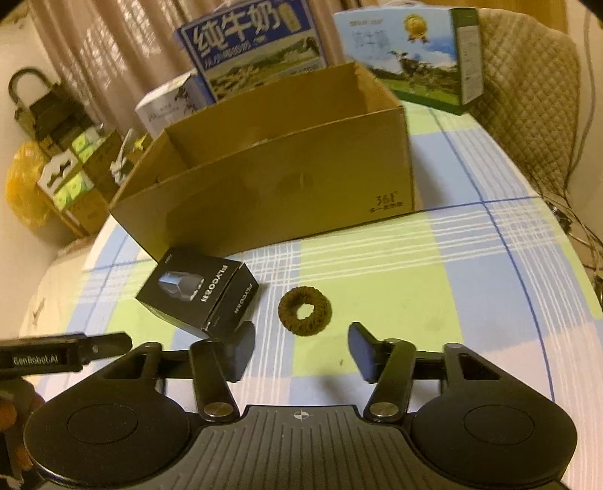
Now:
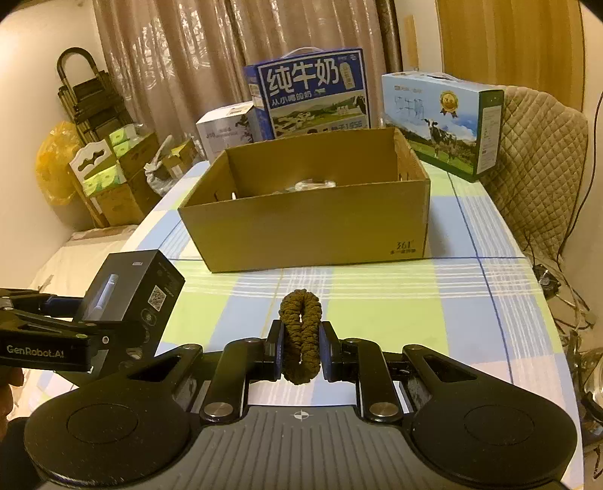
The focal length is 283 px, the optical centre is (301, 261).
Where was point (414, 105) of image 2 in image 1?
[376, 38]
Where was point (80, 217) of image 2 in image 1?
[61, 232]
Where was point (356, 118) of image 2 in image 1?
[310, 63]
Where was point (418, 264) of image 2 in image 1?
[408, 221]
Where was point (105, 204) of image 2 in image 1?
[80, 214]
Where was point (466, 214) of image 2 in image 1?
[458, 151]
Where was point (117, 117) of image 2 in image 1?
[79, 123]
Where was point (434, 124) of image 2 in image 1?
[404, 55]
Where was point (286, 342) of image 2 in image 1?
moved
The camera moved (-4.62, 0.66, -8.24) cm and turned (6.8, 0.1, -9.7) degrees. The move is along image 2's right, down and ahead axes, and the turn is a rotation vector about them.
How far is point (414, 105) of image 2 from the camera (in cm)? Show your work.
Match in image 1: (376, 38)
Lens distortion: too large to triangulate
Depth ≈ 53.0 cm
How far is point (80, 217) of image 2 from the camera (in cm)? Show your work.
Match in image 1: (61, 232)
Lens distortion: too large to triangulate
Depth ≈ 135.9 cm
